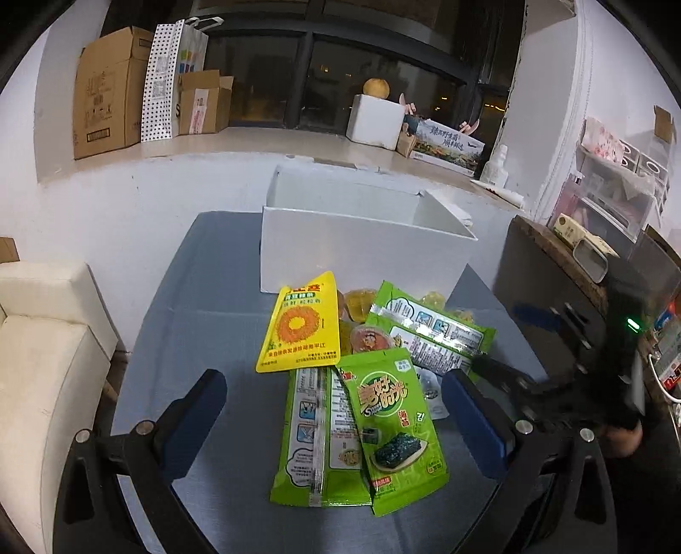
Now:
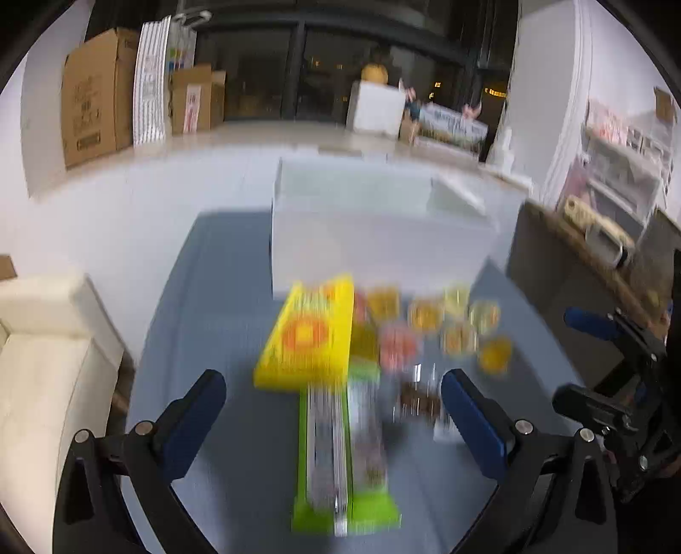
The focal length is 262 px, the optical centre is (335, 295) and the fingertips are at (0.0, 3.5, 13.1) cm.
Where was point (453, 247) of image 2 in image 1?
[431, 256]
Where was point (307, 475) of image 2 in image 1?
[288, 451]
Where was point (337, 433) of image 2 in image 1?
[319, 416]
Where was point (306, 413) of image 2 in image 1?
[292, 397]
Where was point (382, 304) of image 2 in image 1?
[358, 304]
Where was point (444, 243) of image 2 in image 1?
[423, 252]
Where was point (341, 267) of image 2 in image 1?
[326, 270]
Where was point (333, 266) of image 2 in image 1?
[319, 269]
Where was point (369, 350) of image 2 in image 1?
[345, 346]
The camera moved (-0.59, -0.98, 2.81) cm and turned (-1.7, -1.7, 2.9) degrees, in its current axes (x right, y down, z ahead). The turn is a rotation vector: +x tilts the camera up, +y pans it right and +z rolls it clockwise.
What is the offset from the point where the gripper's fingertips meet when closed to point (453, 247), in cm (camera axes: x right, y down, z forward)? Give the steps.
Match in image 1: (431, 256)
Lens distortion: too large to triangulate
Depth by eye: about 29.8 cm
Right of the camera: about 14.5 cm
Down from the camera: about -5.9 cm
Offset = (right, down, depth) - fingertips = (14.5, -5.9, 29.8) - (0.0, 3.5, 13.1) = (14.5, -9.4, 16.7) cm
Would the fingertips close on that exact spot? no
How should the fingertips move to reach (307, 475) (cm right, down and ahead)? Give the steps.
Match in image 1: (288, 451)
Lens distortion: too large to triangulate
Depth by eye: about 15.8 cm
Right of the camera: about -2.1 cm
Down from the camera: about 13.2 cm
Offset = (right, down, depth) - fingertips = (-2.1, 13.2, 15.8) - (0.0, 3.5, 13.1) = (-2.1, 9.7, 2.7) cm
Would the fingertips close on that exact spot? no
